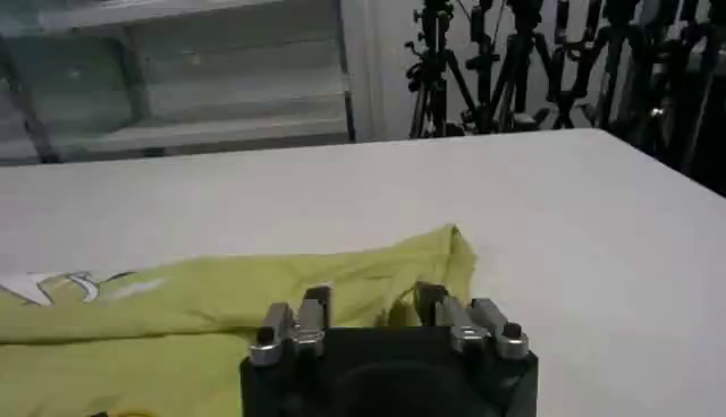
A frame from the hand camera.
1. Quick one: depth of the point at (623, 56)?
About 113.1 cm
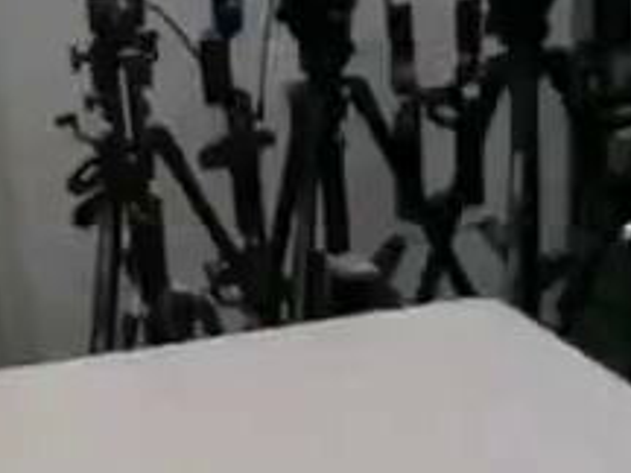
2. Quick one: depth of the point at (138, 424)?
About 57.4 cm
